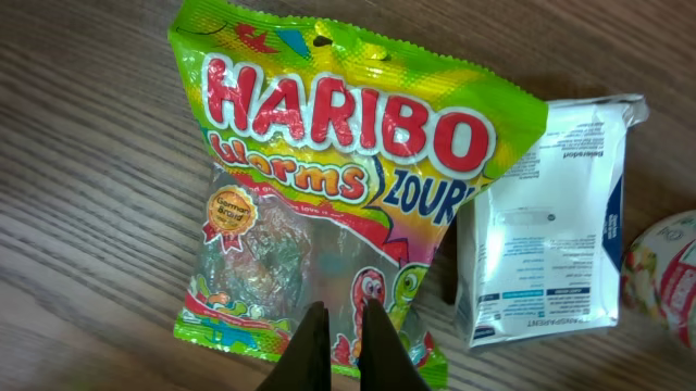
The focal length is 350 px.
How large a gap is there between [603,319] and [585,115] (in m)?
0.10

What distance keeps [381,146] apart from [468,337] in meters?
0.11

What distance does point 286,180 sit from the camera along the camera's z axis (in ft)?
0.47

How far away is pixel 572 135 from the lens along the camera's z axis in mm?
151

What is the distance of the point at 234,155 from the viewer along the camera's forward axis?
0.14 m

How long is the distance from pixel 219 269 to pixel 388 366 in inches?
4.69

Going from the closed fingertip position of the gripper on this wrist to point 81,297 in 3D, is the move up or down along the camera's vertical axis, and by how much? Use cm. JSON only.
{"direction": "down", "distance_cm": 2.4}

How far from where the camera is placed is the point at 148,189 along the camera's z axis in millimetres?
183

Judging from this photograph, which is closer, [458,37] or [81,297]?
[458,37]

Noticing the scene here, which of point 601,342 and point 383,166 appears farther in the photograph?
point 601,342

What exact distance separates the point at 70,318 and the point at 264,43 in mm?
195

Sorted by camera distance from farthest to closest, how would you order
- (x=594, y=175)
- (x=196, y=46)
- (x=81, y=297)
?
(x=81, y=297)
(x=594, y=175)
(x=196, y=46)

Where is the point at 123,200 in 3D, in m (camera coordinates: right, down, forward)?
(-0.119, 0.002, 0.184)

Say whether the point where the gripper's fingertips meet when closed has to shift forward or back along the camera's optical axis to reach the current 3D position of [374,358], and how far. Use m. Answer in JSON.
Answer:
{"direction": "back", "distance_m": 0.028}

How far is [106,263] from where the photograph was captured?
0.19 metres

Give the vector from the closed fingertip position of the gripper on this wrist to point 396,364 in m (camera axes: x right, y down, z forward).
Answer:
(0.010, -0.002, -0.029)

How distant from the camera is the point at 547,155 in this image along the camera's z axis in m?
0.15

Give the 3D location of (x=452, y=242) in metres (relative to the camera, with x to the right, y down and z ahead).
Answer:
(0.056, 0.025, 0.190)

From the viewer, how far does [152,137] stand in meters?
0.18

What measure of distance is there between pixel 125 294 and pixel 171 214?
0.189 feet

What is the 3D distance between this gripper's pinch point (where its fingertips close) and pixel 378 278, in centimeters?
5.6

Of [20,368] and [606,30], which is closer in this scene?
[606,30]

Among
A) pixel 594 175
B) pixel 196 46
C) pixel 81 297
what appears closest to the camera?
pixel 196 46

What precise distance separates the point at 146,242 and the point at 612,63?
0.831ft

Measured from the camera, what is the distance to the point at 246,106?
132 mm

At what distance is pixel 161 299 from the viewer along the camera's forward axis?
19.8 centimetres

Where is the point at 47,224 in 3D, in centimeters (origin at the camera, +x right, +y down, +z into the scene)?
(-16.2, 1.5, 18.8)
